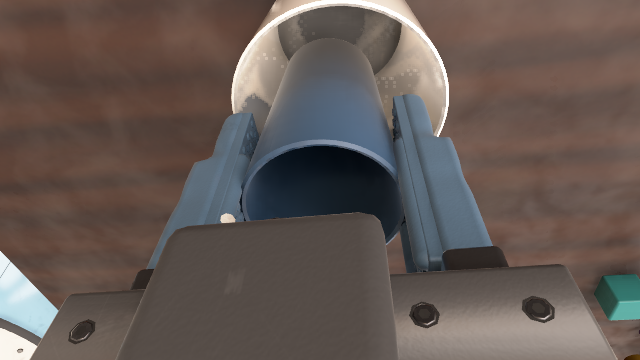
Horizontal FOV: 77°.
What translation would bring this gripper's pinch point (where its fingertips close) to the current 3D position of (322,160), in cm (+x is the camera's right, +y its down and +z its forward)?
(-0.1, 0.9, 2.2)

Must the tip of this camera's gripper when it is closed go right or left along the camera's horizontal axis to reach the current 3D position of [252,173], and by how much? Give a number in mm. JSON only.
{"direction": "left", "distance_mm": 22}

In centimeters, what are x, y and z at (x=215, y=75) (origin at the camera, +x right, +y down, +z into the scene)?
(-6.4, -6.4, 24.7)

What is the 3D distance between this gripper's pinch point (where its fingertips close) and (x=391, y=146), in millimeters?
37

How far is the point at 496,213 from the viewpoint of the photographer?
0.31m

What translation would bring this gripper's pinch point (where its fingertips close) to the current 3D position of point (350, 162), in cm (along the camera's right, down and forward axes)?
(1.1, 1.0, 1.7)

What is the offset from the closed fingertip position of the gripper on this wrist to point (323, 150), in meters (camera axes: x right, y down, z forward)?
(-0.001, 0.004, 0.028)

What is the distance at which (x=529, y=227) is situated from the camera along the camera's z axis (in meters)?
0.32

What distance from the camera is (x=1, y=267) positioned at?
0.50 meters

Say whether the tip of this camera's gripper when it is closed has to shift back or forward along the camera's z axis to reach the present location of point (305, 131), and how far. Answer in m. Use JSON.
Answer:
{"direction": "back", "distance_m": 0.044}

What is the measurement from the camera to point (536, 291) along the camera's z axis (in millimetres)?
67

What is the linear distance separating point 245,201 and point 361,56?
8.9cm

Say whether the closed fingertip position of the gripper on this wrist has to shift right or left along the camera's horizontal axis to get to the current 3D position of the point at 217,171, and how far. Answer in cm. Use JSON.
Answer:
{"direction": "left", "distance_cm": 3.3}

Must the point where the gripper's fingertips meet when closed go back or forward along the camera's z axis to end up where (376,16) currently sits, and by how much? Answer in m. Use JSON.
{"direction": "forward", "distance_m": 0.055}

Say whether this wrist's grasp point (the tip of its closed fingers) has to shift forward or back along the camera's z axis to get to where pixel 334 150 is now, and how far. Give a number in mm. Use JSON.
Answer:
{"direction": "forward", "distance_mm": 27}

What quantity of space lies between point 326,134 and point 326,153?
0.07 metres

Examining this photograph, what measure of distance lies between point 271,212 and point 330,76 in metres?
0.05

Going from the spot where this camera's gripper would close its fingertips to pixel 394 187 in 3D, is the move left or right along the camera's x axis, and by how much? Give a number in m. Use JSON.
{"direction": "right", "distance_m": 0.022}

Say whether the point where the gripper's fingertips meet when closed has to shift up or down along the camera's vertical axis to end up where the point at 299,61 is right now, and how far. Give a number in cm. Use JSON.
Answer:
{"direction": "up", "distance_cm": 3.1}

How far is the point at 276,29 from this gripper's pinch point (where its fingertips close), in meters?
0.09
